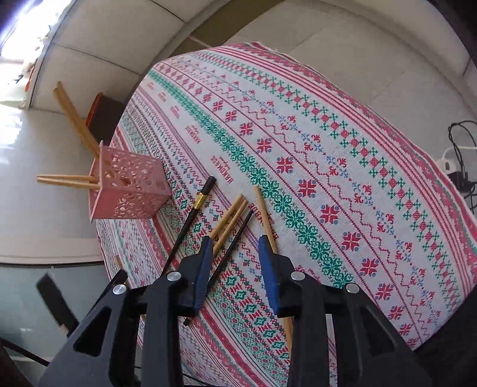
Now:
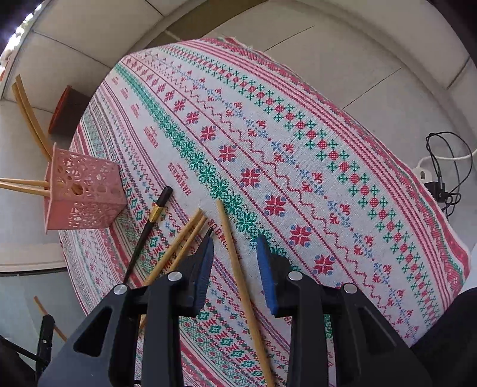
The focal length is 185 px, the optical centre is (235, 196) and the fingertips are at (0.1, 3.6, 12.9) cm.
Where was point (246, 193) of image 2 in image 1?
[282, 178]
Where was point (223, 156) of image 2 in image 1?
[261, 147]
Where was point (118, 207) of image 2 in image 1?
[163, 198]
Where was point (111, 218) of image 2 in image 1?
[155, 209]
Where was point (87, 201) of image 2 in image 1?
[134, 191]
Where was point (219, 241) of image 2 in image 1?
[259, 222]
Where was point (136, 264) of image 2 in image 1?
[178, 250]
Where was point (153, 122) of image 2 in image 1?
[194, 121]
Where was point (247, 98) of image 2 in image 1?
[278, 97]
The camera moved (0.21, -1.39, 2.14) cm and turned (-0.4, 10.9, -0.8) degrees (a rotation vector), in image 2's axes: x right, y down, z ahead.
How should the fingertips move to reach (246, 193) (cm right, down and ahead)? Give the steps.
Match in image 1: (282, 178)
Lens distortion: small
With the camera's turn undone = (282, 178) rotated by (0.4, -10.9, 0.8) degrees = (246, 178)
Parallax in y = 178 − 193 = -15 px
Pixels from centre = 178 − 196 = -18 px
Depth = (focal length × move down − pixels from centre × move ahead) / parallax = (185 × (-1.39) − (-18) × 2.14) / (-15) = (-257.15 − (-38.52)) / (-15) = -218.63 / (-15) = 14.6 cm
Right of the camera = (x − centre x) × depth / focal length = (246 − 235) × 14.6 / 185 = 0.9 cm
Down from the camera = (y − centre y) × depth / focal length = (193 − 196) × 14.6 / 185 = -0.2 cm
Offset = (right, down, depth) − fingertips = (0.9, -0.2, 14.6) − (0.1, 3.6, 12.9) = (0.8, -3.8, 1.7) cm
Between the fingers? no
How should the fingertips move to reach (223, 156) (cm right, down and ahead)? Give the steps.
Match in image 1: (261, 147)
Lens distortion: small
With the camera's turn undone = (261, 147) rotated by (0.4, -10.9, 0.8) degrees = (226, 146)
Parallax in y = 146 − 156 = -10 px
Pixels from centre = 146 − 196 = -50 px
Depth = (focal length × move down − pixels from centre × move ahead) / parallax = (185 × (-1.39) − (-50) × 2.14) / (-10) = (-257.15 − (-107)) / (-10) = -150.15 / (-10) = 15.0 cm
Right of the camera ≈ -1.0 cm
Down from the camera ≈ -3.4 cm
Offset = (right, down, depth) − fingertips = (-1.0, -3.4, 15.0) − (0.1, 3.6, 12.9) = (-1.1, -7.0, 2.1) cm
Between the fingers? no
